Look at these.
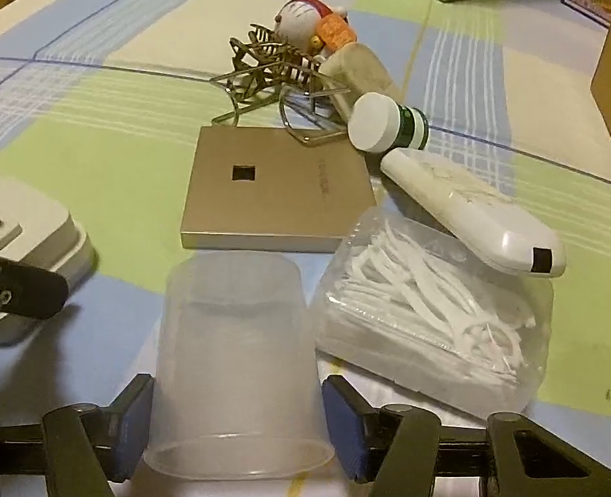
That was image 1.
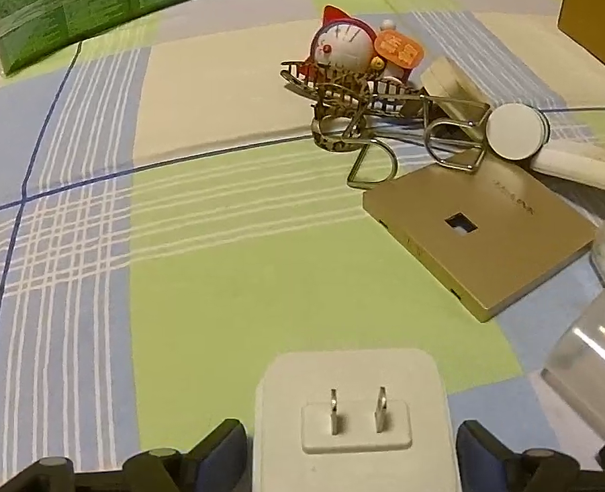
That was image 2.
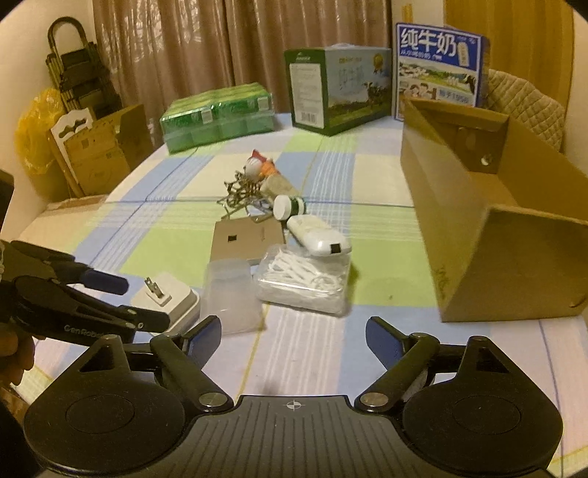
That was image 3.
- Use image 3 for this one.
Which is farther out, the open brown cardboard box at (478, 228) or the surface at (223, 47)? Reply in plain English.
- The surface at (223, 47), by depth.
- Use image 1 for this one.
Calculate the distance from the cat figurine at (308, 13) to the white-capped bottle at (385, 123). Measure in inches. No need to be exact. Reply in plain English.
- Somewhere around 5 in.
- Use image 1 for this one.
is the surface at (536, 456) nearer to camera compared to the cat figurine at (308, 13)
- Yes
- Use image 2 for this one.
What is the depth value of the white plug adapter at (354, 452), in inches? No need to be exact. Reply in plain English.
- Maybe 5 in.
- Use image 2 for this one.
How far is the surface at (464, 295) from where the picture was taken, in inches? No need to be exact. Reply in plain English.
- 8 in.
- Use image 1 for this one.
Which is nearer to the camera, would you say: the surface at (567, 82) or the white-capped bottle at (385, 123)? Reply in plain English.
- Pretty sure it's the white-capped bottle at (385, 123).
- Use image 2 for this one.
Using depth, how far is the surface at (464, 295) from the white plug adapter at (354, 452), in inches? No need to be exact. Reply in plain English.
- 4 in
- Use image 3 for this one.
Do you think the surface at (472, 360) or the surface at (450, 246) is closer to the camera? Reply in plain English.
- The surface at (472, 360).
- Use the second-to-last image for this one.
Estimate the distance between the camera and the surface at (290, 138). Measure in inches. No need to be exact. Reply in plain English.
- Roughly 11 in from the viewpoint.
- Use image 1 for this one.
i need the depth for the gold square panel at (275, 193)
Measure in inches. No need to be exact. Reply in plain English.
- It's 9 in away.
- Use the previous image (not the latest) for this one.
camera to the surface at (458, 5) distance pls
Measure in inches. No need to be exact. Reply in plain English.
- Roughly 17 in from the viewpoint.
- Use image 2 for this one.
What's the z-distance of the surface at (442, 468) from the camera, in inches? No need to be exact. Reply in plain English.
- That's 5 in.
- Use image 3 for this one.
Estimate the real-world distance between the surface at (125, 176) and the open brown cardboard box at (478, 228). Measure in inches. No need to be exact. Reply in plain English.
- About 53 in apart.
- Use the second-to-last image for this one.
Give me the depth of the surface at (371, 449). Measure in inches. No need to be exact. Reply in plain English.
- Depth: 5 in.
